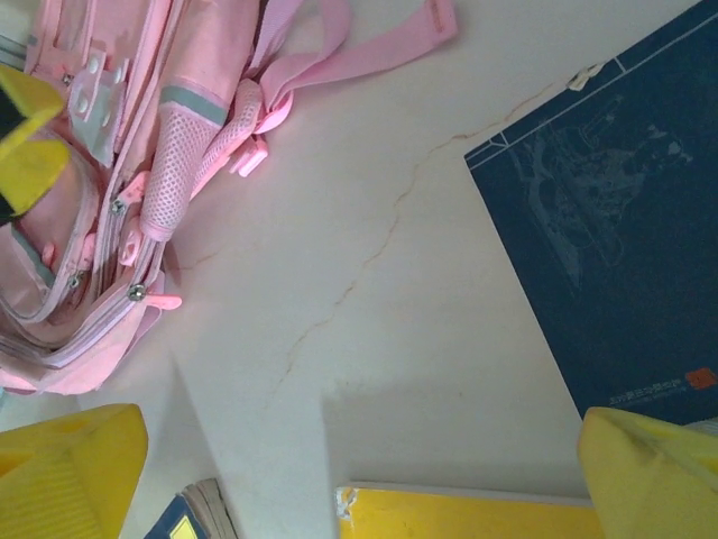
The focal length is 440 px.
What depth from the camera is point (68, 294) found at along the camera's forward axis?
0.344 m

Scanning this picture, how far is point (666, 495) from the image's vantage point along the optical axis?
0.227 feet

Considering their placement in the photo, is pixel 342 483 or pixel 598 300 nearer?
pixel 598 300

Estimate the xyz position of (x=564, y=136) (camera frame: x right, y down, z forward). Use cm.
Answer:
(8.5, -5.4, 17.8)

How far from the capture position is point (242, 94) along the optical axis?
28.2 centimetres

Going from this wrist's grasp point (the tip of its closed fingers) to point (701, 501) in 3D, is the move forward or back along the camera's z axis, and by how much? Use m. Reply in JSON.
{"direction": "back", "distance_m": 0.031}

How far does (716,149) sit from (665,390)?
0.083 metres

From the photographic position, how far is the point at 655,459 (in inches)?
2.81

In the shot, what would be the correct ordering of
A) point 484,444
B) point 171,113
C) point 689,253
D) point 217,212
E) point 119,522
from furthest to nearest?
1. point 217,212
2. point 171,113
3. point 484,444
4. point 689,253
5. point 119,522

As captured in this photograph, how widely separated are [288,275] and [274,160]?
8.0cm

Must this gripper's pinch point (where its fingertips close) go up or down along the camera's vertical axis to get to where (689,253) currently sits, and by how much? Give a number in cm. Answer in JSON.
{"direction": "up", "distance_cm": 3.9}

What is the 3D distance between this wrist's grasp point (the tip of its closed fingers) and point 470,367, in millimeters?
115

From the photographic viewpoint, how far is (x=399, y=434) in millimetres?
214

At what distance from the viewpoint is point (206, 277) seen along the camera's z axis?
321mm

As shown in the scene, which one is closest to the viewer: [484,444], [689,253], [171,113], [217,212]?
[689,253]

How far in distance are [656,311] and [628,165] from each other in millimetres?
55

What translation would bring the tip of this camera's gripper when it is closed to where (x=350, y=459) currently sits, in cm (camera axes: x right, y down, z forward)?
(-0.5, 6.5, 13.5)

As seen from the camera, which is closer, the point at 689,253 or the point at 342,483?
the point at 689,253

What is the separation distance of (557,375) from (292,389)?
147 mm

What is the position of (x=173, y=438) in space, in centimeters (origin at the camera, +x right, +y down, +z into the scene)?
(-13.5, 12.4, 32.2)

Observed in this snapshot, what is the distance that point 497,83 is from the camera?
20.6 centimetres

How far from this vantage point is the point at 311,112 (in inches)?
10.93

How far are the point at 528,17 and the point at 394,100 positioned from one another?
0.075 m

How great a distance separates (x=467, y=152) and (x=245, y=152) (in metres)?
0.154

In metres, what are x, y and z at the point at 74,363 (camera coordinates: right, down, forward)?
(-0.217, 0.072, 0.335)

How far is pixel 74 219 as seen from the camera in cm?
33.4

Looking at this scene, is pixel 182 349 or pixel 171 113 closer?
pixel 171 113
